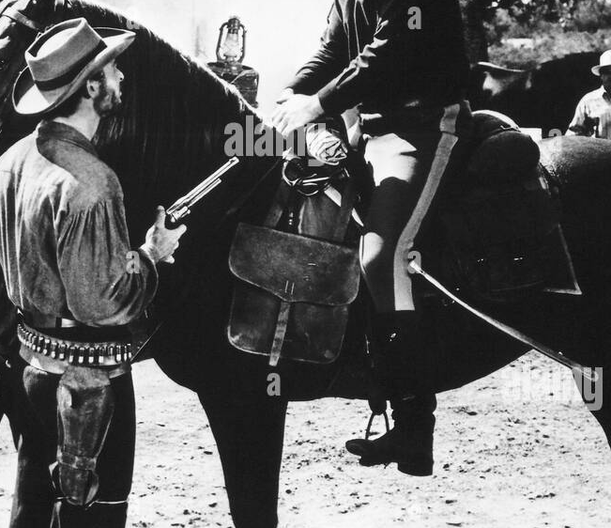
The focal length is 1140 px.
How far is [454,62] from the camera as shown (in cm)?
405

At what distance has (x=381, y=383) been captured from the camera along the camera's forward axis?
404 cm

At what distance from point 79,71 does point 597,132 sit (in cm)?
718

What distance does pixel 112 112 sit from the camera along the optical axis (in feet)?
11.4

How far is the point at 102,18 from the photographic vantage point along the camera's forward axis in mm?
3654

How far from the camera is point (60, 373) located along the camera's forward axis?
10.9 feet

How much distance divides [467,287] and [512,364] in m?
4.43

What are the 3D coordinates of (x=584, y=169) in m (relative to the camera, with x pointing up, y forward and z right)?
(0.37, 4.51, 1.10)

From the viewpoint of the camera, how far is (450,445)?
6.75 meters

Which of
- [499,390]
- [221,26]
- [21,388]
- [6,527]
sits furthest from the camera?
[221,26]

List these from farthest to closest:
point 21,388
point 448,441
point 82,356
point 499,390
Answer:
1. point 499,390
2. point 448,441
3. point 21,388
4. point 82,356

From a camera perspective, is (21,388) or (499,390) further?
(499,390)

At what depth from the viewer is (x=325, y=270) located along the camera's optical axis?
383cm

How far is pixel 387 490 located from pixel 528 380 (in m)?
2.70

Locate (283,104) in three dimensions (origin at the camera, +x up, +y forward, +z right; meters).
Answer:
(0.56, 3.94, -0.08)

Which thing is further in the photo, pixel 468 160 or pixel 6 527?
pixel 6 527

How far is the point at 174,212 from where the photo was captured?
353 centimetres

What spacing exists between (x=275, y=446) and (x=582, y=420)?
12.6ft

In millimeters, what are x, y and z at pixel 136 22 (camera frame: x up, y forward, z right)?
(798, 3700, -559)

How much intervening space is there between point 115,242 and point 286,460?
11.0 ft

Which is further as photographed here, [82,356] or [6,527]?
[6,527]

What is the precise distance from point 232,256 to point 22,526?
1.15 m

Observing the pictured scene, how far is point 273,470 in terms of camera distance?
390 cm
